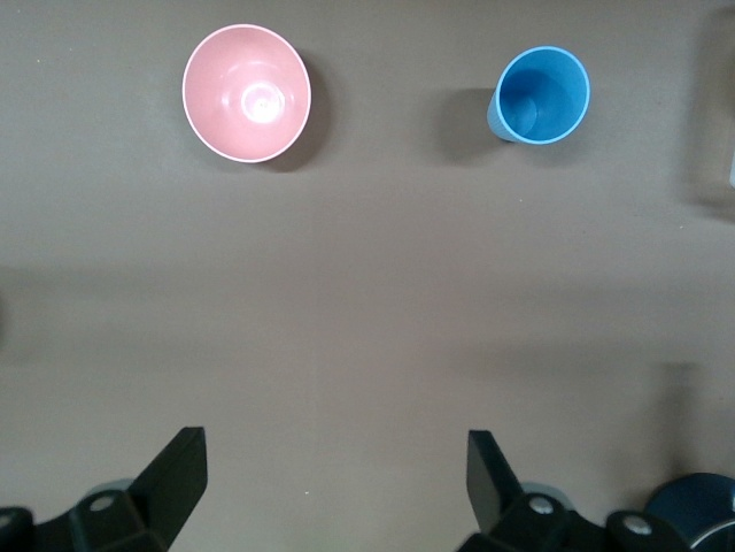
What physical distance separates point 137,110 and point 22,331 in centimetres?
33.4

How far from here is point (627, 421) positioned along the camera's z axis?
0.557 m

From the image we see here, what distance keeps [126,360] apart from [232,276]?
19.0cm

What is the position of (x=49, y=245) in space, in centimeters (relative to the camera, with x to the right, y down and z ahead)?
(-40.8, -4.1, 56.0)

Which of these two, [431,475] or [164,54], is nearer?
[164,54]

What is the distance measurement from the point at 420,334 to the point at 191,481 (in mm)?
432

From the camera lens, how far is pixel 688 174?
49.8cm

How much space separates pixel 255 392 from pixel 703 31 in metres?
0.661

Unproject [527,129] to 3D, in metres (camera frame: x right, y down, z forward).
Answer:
(0.176, -0.166, 0.494)

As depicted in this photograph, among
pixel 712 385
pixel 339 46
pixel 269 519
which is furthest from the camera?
pixel 269 519

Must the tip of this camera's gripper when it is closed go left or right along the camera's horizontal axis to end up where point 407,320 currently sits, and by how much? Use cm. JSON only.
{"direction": "right", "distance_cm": 5.6}

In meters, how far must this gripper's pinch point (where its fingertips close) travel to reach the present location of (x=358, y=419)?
0.434

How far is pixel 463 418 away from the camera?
570 millimetres

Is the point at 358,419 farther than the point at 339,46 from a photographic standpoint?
Yes

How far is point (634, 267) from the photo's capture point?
1.710 ft

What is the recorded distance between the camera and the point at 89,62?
515mm

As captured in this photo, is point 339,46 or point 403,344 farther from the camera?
point 403,344

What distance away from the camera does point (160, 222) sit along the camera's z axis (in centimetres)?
54.6

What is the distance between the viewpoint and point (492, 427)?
1.870ft

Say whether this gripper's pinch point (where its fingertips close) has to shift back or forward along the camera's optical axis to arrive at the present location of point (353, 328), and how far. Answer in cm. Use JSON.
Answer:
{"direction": "forward", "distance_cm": 39.2}

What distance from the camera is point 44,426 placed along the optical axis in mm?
611

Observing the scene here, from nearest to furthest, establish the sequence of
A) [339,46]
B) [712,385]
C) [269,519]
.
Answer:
[339,46]
[712,385]
[269,519]

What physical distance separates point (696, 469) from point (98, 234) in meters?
0.815

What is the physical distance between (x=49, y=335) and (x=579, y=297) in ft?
2.233

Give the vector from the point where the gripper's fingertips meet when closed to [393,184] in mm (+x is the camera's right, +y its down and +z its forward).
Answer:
(38, -169, 357)

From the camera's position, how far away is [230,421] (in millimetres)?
591

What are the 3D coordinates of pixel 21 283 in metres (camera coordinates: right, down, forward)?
(-0.455, 0.007, 0.573)
